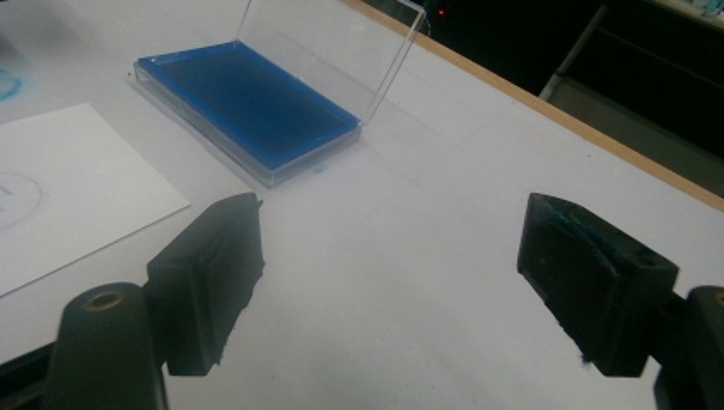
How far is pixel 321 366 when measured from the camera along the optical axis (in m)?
0.153

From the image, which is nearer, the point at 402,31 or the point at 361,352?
the point at 361,352

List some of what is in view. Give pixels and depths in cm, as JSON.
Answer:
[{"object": "white card", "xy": [58, 197], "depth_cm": 17.6}]

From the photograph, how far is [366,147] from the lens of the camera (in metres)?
0.269

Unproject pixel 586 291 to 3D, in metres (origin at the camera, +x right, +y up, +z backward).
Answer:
(0.046, -0.017, -0.075)

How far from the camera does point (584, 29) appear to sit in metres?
1.391

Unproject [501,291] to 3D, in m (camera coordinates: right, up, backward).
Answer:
(0.079, -0.048, -0.206)

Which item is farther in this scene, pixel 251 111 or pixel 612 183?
pixel 612 183

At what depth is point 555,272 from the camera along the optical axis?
8.5 centimetres

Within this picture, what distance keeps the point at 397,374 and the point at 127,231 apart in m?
0.140

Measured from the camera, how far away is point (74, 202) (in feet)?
0.578

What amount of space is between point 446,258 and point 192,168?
0.155 m

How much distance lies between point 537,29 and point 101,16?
1.637 metres

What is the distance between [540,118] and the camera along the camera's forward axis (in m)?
0.382

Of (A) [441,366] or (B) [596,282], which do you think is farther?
(A) [441,366]

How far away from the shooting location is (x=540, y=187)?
0.955 feet

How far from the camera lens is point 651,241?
277 millimetres
